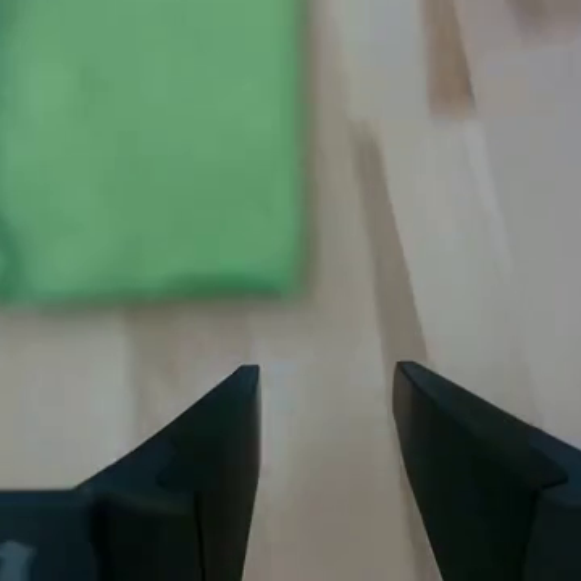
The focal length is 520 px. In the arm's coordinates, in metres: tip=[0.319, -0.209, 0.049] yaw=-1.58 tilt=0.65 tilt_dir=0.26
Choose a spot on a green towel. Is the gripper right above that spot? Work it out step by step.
Green towel: pixel (118, 146)
Where the gripper would land: (347, 406)
Error right in the image ≈ -0.084 m
Error up in the image ≈ 0.101 m
Image right, in the arm's axes = (cos(yaw), sin(yaw)) = (cos(-1.58), sin(-1.58)) = (-0.009, -1.000)
Image up, in the arm's axes = (-sin(yaw), cos(yaw)) = (1.000, -0.009)
Move = error right × image right + error up × image up = -0.084 × (-0.009, -1.000) + 0.101 × (1.000, -0.009) = (0.102, 0.083) m
Goal = tip + move = (0.319, -0.209) + (0.102, 0.083) = (0.421, -0.126) m
Length of the move = √(0.102² + 0.083²) = 0.132 m
Lined up (within 0.02 m)? 0.132 ≥ 0.02, so no
